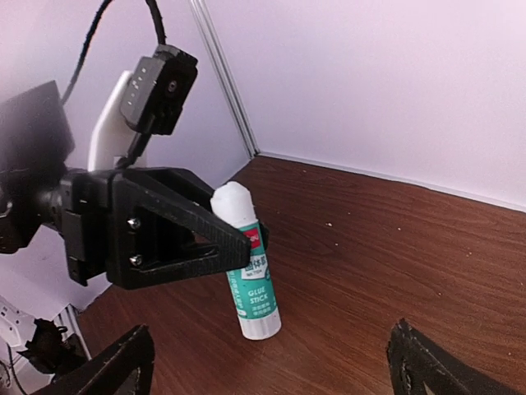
Is the arm lined up on the small ridged glue stick cap @ (231, 202), give or take 2.1 centimeters? -> no
does the tool need to go right to center on the green label -> no
How far should the end effector advance along its axis to be level with the small ridged glue stick cap @ (231, 202)? [cm] -> 6.4 centimeters
Give the along-axis distance from the fingertip plane to the green label. [cm] -> 4.9 centimeters
